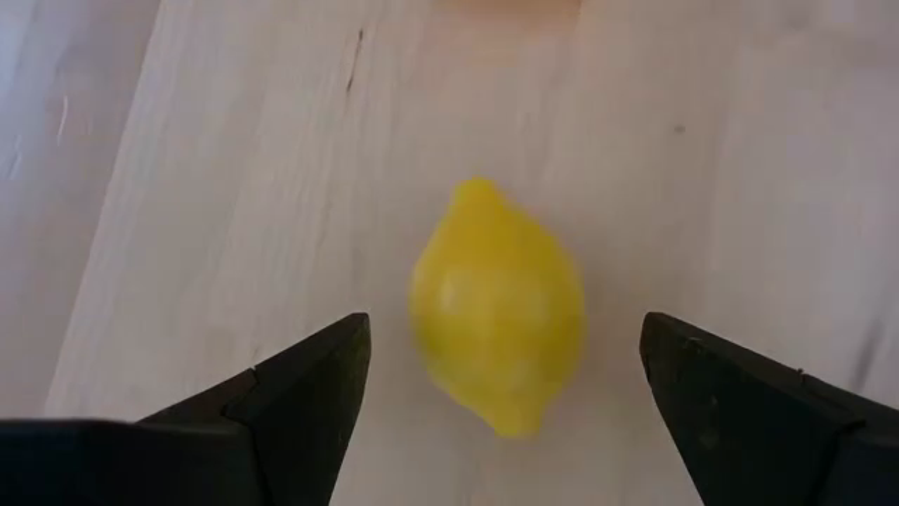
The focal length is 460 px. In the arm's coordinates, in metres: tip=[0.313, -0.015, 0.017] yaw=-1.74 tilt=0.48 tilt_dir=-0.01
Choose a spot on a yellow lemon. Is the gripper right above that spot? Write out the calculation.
Yellow lemon: at (497, 293)
Going straight down, the gripper lands at: (495, 336)
Error right in the picture: about 0.000 m
Error up in the picture: about 0.010 m
Picture right, in the arm's axes = (cos(yaw), sin(yaw)) = (cos(-1.74), sin(-1.74)) = (-0.168, -0.986)
Picture up, in the arm's axes = (-sin(yaw), cos(yaw)) = (0.986, -0.168)
Move = error right * picture right + error up * picture up = 0.000 * (-0.168, -0.986) + 0.010 * (0.986, -0.168) = (0.010, -0.002) m
Goal = tip + move = (0.313, -0.015) + (0.010, -0.002) = (0.323, -0.017) m
Length of the move = sqrt(0.010^2 + (-0.002)^2) = 0.010 m
Lined up (within 0.02 m)? 0.010 < 0.02, so yes
